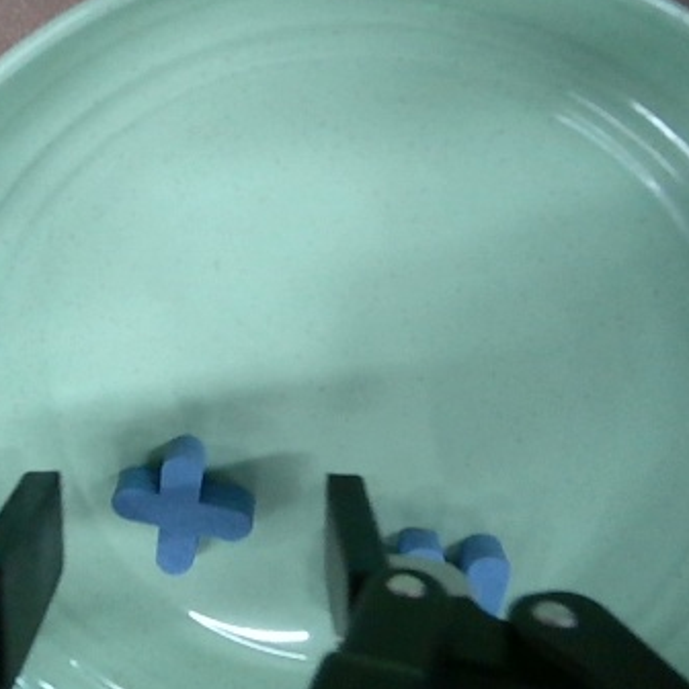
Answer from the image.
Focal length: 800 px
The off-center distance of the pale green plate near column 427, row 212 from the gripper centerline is 0.05m to the right.
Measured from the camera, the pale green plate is 0.15m away.
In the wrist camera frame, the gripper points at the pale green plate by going up.
